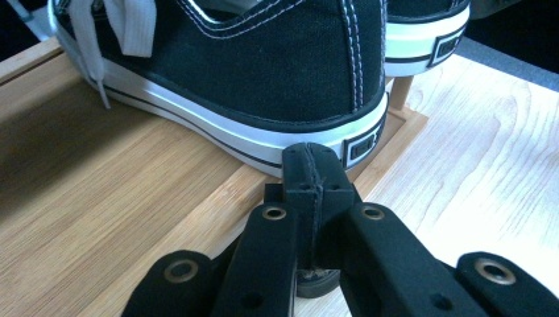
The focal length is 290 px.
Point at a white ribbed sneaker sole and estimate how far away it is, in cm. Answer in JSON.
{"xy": [422, 42], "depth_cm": 14.9}
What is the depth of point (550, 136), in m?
0.344
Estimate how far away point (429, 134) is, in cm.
36.5
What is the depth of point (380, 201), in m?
0.319
